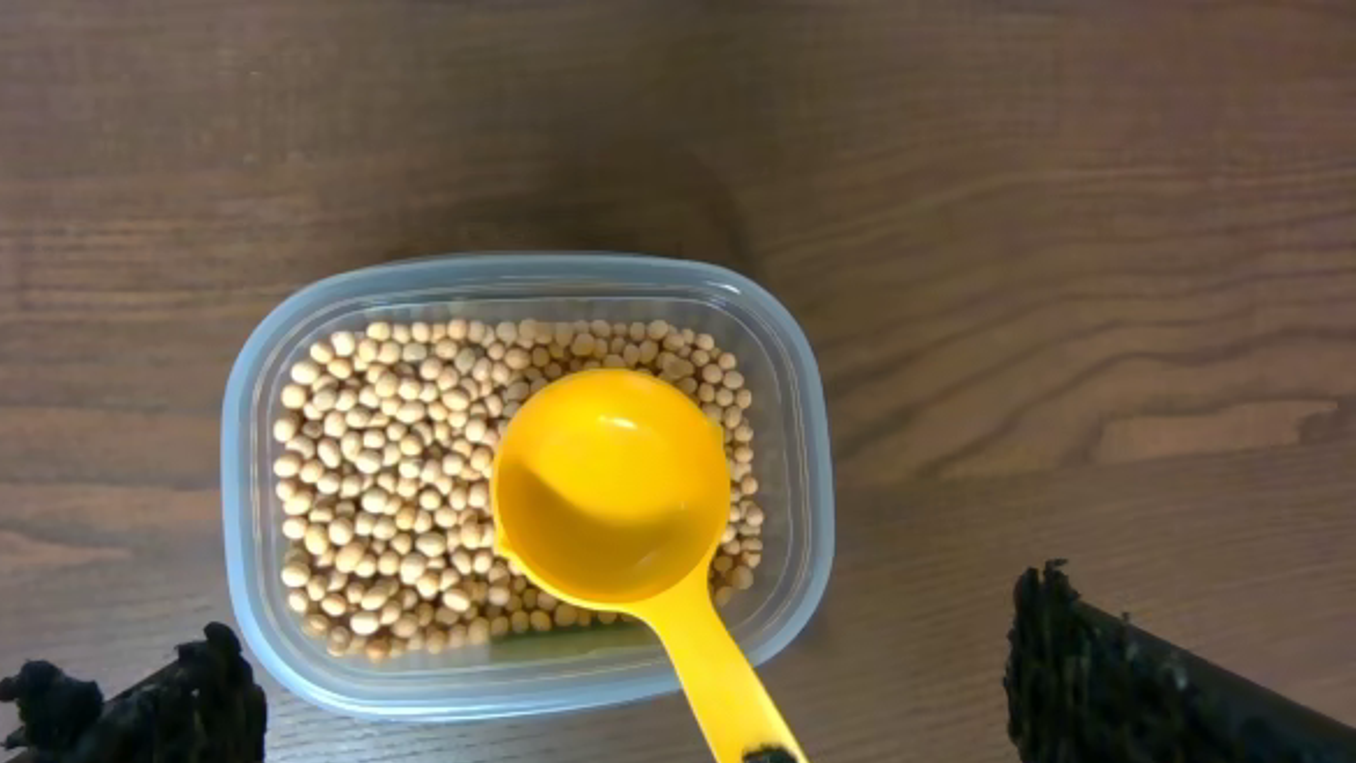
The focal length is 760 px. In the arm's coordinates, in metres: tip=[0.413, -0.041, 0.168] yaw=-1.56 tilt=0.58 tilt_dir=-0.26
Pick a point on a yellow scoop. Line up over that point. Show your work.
Yellow scoop: at (610, 462)
Where the gripper would land: (531, 588)
Error right in the image ≈ 0.020 m
Error up in the image ≈ 0.036 m
Image right, in the arm's axes = (cos(yaw), sin(yaw)) = (cos(-1.56), sin(-1.56)) = (0.011, -1.000)
Image up, in the arm's axes = (-sin(yaw), cos(yaw)) = (1.000, 0.011)
Move = error right × image right + error up × image up = 0.020 × (0.011, -1.000) + 0.036 × (1.000, 0.011) = (0.036, -0.020) m
Goal = tip + move = (0.413, -0.041) + (0.036, -0.020) = (0.449, -0.061) m
Length of the move = √(0.036² + (-0.020)²) = 0.041 m
Already lined up (within 0.02 m)? 0.041 ≥ 0.02, so no
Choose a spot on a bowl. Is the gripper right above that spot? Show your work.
Bowl: at (585, 669)
Where the gripper would land: (531, 588)
Error right in the image ≈ 0.014 m
Error up in the image ≈ -0.020 m
Image right, in the arm's axes = (cos(yaw), sin(yaw)) = (cos(-1.56), sin(-1.56)) = (0.011, -1.000)
Image up, in the arm's axes = (-sin(yaw), cos(yaw)) = (1.000, 0.011)
Move = error right × image right + error up × image up = 0.014 × (0.011, -1.000) + (-0.020) × (1.000, 0.011) = (-0.020, -0.014) m
Goal = tip + move = (0.413, -0.041) + (-0.020, -0.014) = (0.393, -0.055) m
Length of the move = √((-0.020)² + (-0.014)²) = 0.024 m
Lined up (within 0.02 m)? 0.024 ≥ 0.02, so no
